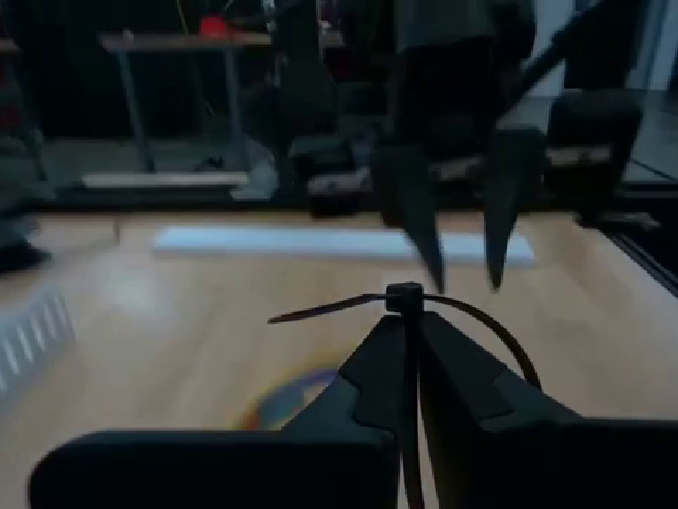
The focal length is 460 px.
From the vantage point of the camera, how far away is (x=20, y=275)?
456 millimetres

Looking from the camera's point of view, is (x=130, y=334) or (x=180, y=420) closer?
(x=180, y=420)

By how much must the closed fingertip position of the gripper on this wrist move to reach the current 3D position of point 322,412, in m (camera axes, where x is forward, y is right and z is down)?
(-0.047, -0.018, 0.001)

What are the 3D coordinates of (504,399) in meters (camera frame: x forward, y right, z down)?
(0.063, 0.024, 0.021)

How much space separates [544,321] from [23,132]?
13.878 feet

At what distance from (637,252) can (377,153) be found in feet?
1.149

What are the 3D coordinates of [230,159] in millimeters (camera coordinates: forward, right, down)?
(3432, -793, -704)

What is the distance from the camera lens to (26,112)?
11.559 ft

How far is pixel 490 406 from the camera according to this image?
2.44 inches

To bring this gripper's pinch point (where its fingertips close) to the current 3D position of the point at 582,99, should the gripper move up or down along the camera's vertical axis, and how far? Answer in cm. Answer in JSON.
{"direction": "up", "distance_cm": 10.2}

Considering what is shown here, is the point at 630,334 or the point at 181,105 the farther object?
the point at 181,105

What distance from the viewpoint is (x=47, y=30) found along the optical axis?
13.120 ft

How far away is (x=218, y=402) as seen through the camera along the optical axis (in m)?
0.285

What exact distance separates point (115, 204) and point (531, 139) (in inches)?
21.30

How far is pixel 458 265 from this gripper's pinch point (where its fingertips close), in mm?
346

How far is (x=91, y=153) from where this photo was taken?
3.999 metres

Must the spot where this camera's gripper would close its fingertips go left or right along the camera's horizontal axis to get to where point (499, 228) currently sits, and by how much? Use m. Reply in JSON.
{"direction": "right", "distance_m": 0.066}

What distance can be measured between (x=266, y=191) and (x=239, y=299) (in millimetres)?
231

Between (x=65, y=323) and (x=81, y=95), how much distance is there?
4.600m

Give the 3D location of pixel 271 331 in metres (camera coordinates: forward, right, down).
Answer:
(0.351, -0.051, 0.059)

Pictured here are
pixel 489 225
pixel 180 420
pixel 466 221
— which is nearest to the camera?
pixel 489 225

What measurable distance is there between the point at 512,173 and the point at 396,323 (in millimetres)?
160

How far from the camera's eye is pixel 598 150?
24.4cm

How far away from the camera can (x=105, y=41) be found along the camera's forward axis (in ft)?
7.861

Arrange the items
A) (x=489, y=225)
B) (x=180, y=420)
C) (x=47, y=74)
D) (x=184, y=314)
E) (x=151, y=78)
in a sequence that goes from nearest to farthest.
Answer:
(x=489, y=225) < (x=180, y=420) < (x=184, y=314) < (x=151, y=78) < (x=47, y=74)

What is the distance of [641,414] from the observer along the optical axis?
256 millimetres

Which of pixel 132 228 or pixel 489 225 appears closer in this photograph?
pixel 489 225
